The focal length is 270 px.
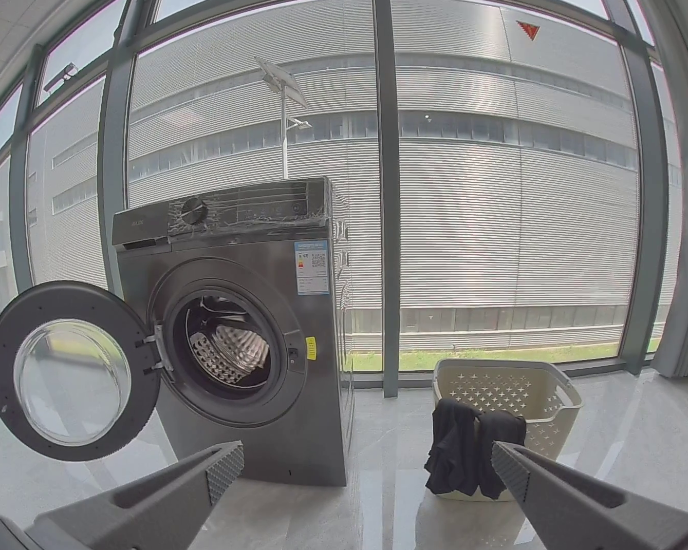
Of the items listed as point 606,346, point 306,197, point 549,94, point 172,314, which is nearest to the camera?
point 306,197

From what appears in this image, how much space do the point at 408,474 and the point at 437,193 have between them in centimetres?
108.4

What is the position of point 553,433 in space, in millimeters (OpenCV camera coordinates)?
(497, 363, 451)

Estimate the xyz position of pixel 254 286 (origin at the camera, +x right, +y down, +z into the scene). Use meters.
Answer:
(-0.194, 0.022, 0.568)

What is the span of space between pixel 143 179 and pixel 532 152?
6.481 ft

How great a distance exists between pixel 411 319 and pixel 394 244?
0.390 m

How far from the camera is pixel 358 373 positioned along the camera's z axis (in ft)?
4.142

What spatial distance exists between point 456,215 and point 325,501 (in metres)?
1.179

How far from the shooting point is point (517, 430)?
45.3cm

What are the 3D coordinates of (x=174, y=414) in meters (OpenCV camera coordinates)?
(-0.514, 0.400, 0.655)

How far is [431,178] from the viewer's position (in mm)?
1095

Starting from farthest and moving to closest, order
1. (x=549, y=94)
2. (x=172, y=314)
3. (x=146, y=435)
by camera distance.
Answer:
(x=549, y=94)
(x=146, y=435)
(x=172, y=314)

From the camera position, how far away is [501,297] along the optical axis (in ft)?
3.757

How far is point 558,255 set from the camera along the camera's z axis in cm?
108.1

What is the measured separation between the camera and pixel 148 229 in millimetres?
566

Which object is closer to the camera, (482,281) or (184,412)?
(184,412)

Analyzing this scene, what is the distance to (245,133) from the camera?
1.171 meters

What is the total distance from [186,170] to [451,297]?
1.443 meters

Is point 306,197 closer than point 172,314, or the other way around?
point 306,197

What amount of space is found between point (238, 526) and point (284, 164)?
1.325 metres

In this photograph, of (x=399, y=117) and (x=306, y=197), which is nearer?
(x=306, y=197)

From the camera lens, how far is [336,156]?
1136mm

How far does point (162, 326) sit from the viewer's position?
620 mm
